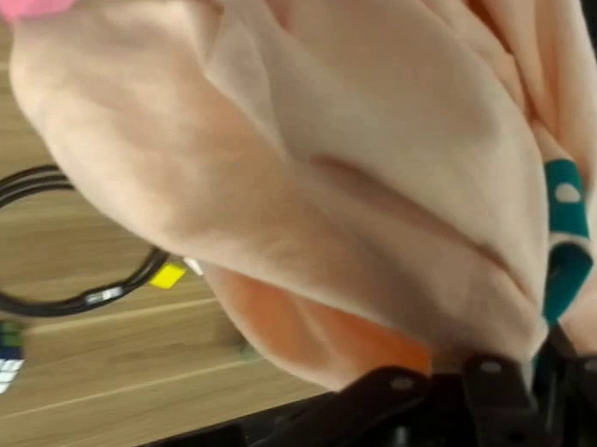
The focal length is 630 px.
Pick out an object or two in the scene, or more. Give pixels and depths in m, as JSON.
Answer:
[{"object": "peach cloth", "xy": [374, 130], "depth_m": 0.139}]

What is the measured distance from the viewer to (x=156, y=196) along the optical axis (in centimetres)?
15.3

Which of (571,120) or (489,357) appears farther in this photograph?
(571,120)

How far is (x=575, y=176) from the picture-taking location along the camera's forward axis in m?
0.147

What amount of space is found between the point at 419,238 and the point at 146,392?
35.07 inches

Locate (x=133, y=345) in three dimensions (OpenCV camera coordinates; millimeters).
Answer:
(-216, 163, 875)

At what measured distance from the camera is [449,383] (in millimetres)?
124

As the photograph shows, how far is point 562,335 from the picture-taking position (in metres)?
0.136

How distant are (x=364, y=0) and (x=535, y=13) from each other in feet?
0.149

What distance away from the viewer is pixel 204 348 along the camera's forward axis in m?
0.939

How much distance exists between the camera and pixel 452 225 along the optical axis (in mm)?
134

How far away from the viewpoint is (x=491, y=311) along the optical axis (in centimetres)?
13.1

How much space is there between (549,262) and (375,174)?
46 millimetres

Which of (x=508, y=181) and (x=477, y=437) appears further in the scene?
(x=508, y=181)

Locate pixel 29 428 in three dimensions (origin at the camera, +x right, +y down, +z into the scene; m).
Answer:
(-0.361, 0.281, 0.913)

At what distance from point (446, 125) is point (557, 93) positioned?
38mm

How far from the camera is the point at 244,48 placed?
0.477 ft

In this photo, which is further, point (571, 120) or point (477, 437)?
point (571, 120)
